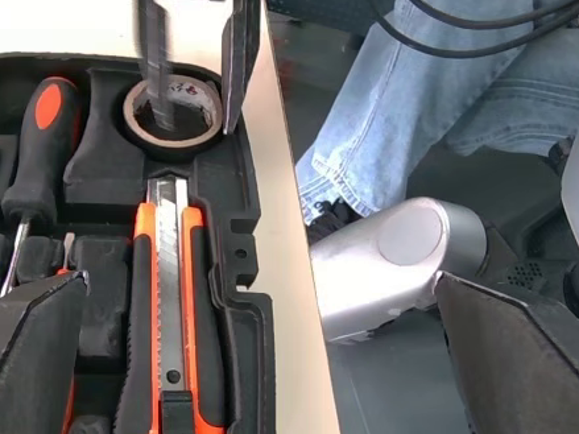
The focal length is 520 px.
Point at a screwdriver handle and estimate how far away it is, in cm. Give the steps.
Position in the image: (50, 135)
Edge pixels: (20, 145), (69, 157)
Apparent size = sqrt((69 - 20)^2 + (157 - 145)^2) = 50 px
Actual size ≈ 2.2 cm
Depth = focal length * actual size / apparent size = 520 * 2.2 / 50 = 22.9 cm
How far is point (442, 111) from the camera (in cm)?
75.0
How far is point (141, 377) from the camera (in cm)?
17.7
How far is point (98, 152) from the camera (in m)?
0.234
